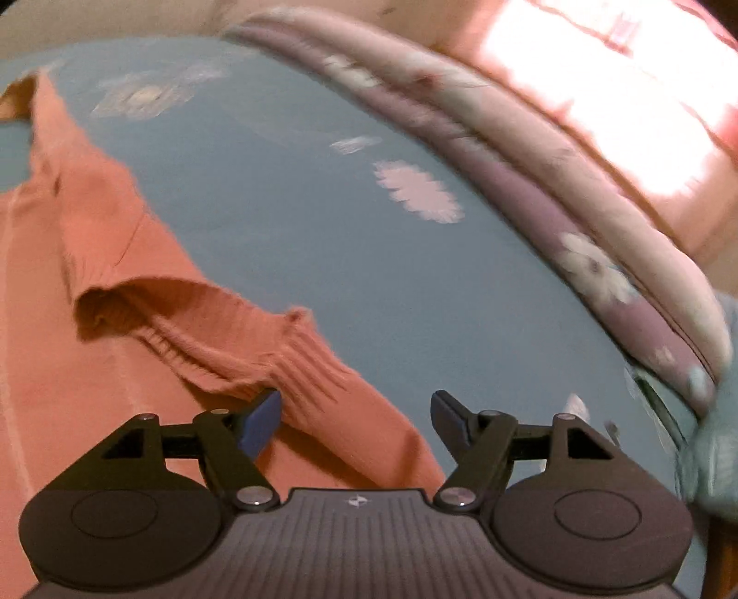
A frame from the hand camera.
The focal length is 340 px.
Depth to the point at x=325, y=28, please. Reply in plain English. 705 mm.
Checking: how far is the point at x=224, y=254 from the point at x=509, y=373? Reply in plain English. ~266 mm
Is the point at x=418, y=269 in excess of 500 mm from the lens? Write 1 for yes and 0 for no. 0
